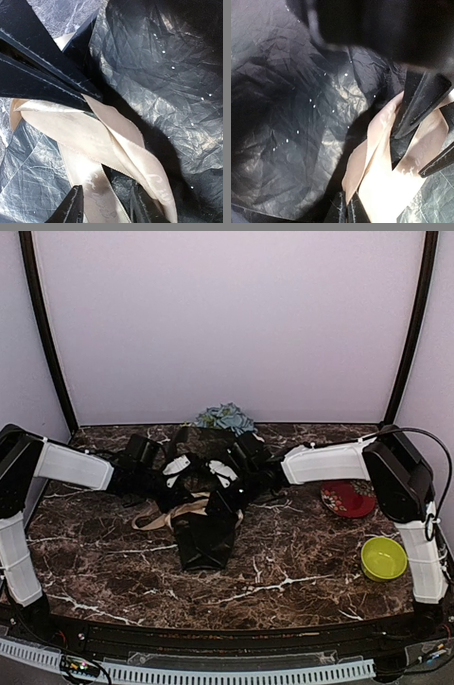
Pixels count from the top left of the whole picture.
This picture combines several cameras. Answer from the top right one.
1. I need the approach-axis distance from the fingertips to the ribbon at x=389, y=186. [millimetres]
about 9mm
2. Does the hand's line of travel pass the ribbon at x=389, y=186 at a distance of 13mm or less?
no
